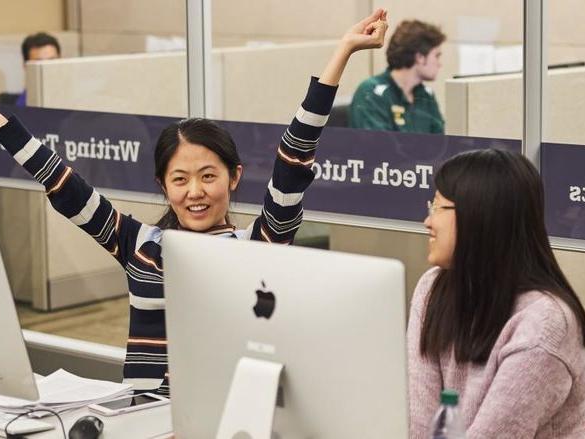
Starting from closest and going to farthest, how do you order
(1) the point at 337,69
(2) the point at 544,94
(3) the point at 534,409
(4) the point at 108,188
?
(3) the point at 534,409, (1) the point at 337,69, (2) the point at 544,94, (4) the point at 108,188

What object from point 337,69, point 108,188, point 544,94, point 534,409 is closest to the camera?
point 534,409

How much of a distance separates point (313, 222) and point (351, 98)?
1.90 ft

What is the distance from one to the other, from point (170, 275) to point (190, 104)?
2.20 metres

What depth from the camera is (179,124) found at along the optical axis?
292 cm

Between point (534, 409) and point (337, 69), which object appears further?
point (337, 69)

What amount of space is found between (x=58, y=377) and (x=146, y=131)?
4.96ft

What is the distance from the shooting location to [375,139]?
12.6 feet

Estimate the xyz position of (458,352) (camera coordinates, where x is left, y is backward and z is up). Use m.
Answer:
(-0.30, -2.31, -0.24)

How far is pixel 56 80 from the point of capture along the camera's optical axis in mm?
4951

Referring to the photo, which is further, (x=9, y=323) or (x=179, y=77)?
(x=179, y=77)

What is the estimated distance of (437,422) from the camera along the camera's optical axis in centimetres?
213

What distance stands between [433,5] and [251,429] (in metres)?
3.09

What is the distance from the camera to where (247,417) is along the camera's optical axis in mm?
2089

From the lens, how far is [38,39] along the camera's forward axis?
17.9 feet

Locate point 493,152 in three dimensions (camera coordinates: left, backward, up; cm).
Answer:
(-36, -228, 12)

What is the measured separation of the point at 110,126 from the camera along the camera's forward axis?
177 inches

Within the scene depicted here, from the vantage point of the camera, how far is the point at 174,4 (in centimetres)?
465

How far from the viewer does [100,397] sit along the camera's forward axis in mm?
2831

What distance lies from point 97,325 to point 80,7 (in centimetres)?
137

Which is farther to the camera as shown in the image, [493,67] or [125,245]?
[493,67]

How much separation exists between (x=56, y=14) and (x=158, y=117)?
4.22 ft

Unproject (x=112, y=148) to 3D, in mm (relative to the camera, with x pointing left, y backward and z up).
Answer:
(630, -4470, 248)
